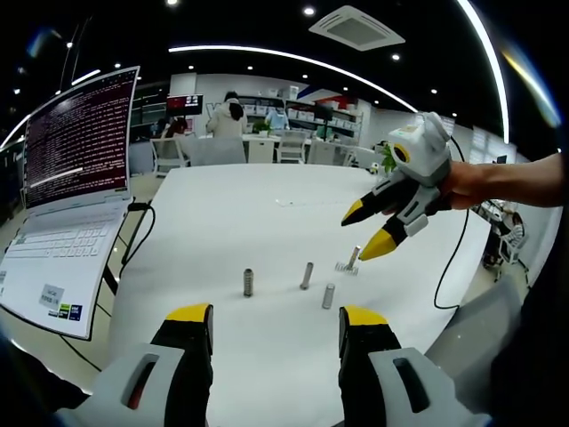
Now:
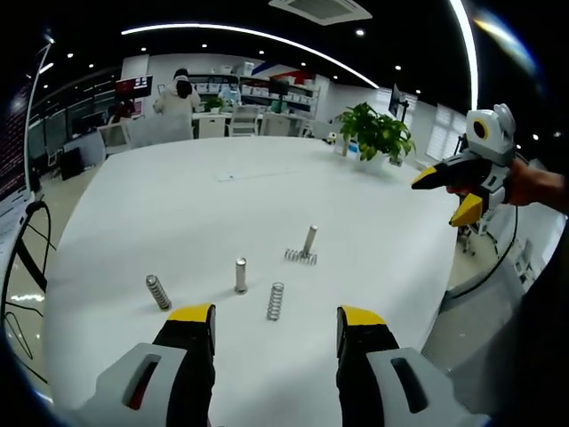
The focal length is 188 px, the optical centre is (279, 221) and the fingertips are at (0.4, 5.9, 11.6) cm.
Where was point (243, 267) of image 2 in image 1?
[310, 269]
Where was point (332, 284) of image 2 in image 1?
[370, 292]
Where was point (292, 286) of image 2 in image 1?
[340, 288]
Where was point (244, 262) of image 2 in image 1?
[311, 266]
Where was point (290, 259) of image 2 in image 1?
[339, 269]
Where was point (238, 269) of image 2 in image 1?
[307, 270]
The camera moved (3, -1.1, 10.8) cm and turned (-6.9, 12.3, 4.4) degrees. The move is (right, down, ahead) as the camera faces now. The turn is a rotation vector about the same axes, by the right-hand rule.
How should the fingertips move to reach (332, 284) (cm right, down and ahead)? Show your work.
Same point in image 1: (370, 292)
Lens distortion: too large to triangulate
Depth ~ 26.1 cm
Right of the camera ~ 7.9 cm
Down from the camera ~ 9.2 cm
Offset = (right, down, depth) - fingertips = (7.9, 9.2, 26.1) - (0.4, 5.9, 11.6) = (7.5, 3.3, 14.5) cm
Is that point where the fingertips would close? no
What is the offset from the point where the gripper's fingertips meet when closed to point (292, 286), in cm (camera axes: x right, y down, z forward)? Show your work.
Same point in image 1: (340, 288)
Lens distortion: too large to triangulate
Depth ~ 25.0 cm
Right of the camera ~ 1.8 cm
Down from the camera ~ 9.0 cm
Offset = (right, down, depth) - fingertips = (1.8, 9.0, 25.0) - (0.4, 5.9, 11.6) = (1.4, 3.1, 13.4) cm
Is that point where the fingertips would close? no
